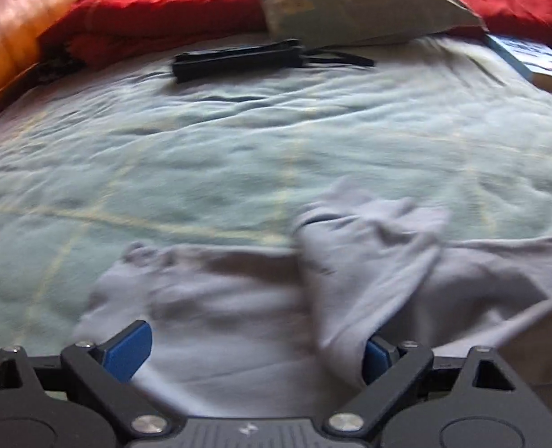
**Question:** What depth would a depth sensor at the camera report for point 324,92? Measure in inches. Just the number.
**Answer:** 15.4

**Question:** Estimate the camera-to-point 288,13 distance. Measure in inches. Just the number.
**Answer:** 21.0

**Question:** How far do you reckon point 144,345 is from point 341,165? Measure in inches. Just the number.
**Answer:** 8.2

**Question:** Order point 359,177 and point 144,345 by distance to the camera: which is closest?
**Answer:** point 144,345

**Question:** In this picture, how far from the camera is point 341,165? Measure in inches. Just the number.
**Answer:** 10.8

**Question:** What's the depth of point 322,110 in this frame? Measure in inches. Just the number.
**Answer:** 13.9

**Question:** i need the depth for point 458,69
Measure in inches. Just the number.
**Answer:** 17.6

